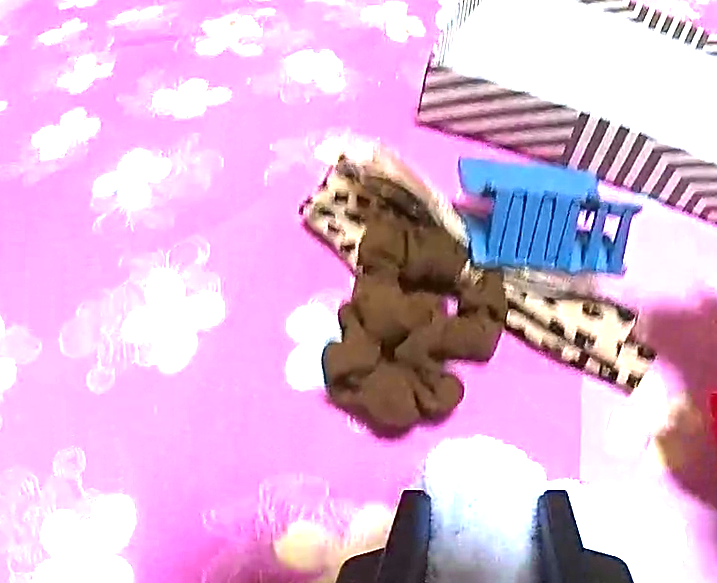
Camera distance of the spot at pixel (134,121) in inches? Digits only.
11.2

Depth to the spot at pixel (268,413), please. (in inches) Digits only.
7.2

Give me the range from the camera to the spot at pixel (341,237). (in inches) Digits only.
8.8

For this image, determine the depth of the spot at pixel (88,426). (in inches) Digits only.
6.9

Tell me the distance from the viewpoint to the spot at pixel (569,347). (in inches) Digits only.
7.6

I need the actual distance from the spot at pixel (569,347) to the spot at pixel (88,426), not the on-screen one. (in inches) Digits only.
6.7

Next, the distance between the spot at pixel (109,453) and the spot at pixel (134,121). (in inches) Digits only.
7.3

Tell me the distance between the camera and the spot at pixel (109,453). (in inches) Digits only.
6.7

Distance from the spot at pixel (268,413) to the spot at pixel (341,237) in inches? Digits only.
3.0

